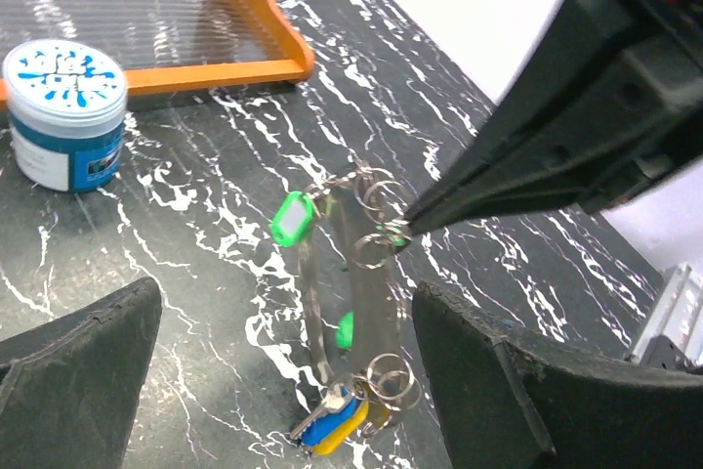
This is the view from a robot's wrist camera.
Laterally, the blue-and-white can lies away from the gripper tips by 0.126m to the left.
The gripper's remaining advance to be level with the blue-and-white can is 0.137m.
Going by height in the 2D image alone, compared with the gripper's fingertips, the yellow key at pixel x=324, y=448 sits lower.
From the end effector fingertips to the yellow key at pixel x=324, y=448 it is 0.136m.
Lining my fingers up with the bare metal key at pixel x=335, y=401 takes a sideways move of 0.025m to the right.
